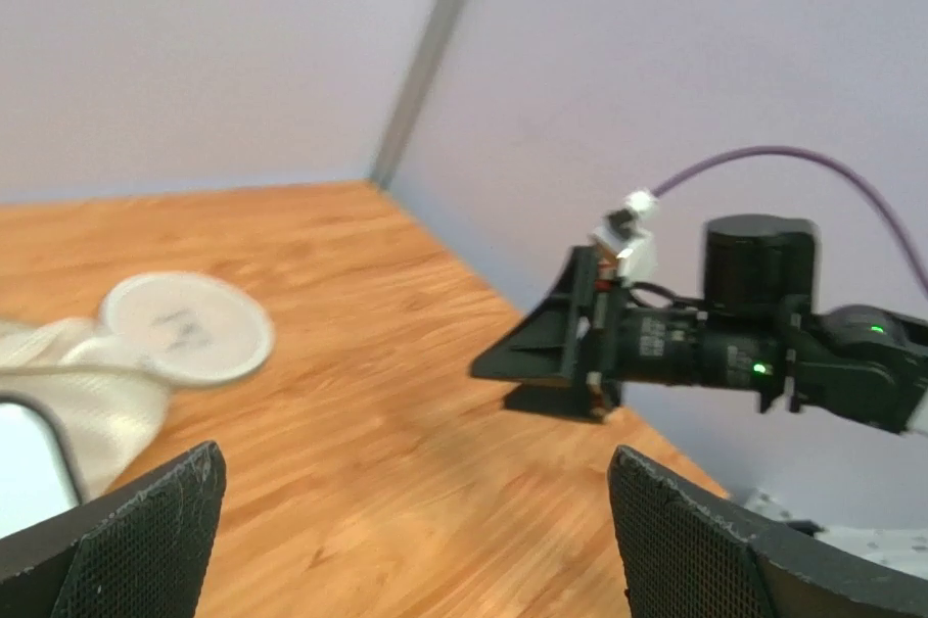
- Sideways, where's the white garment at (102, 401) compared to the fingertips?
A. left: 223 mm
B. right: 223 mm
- A
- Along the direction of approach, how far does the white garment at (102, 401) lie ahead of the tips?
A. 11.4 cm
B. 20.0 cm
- B
